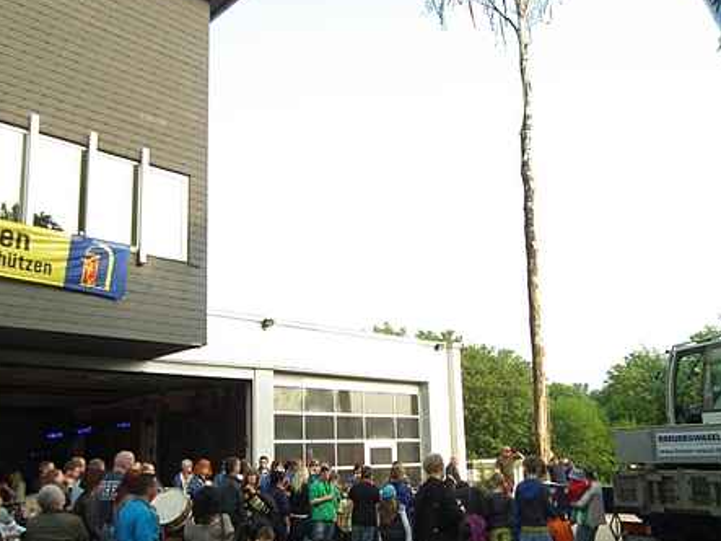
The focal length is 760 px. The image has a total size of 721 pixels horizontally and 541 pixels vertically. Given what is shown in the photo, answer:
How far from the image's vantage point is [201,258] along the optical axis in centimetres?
1501

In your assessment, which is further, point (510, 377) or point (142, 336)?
point (510, 377)

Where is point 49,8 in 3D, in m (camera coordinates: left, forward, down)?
(5.30, 13.79, -4.45)

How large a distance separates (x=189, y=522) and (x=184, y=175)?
9.51m

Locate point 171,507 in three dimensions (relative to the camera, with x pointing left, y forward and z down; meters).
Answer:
(2.07, 8.38, 2.60)

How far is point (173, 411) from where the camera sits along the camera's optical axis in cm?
2113

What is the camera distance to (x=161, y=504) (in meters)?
8.33

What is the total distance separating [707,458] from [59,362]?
37.8ft

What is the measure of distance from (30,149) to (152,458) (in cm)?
1153

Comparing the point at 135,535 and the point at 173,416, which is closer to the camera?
the point at 135,535

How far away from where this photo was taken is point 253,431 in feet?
58.0

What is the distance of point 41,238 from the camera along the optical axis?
1268 cm

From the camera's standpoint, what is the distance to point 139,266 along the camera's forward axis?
1398 centimetres

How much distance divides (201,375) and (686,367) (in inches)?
407

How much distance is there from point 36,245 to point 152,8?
5529 mm

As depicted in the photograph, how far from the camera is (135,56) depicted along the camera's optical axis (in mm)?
14870

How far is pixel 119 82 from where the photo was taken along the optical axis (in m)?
14.5

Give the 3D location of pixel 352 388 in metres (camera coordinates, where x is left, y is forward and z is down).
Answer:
(0.21, 20.52, 3.21)

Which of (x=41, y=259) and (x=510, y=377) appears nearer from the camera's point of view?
(x=41, y=259)

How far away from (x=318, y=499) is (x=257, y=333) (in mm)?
7432

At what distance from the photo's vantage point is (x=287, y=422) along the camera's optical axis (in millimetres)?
18565

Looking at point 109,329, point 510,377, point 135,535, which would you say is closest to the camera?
point 135,535

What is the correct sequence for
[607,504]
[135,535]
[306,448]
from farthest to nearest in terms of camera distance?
[306,448], [607,504], [135,535]
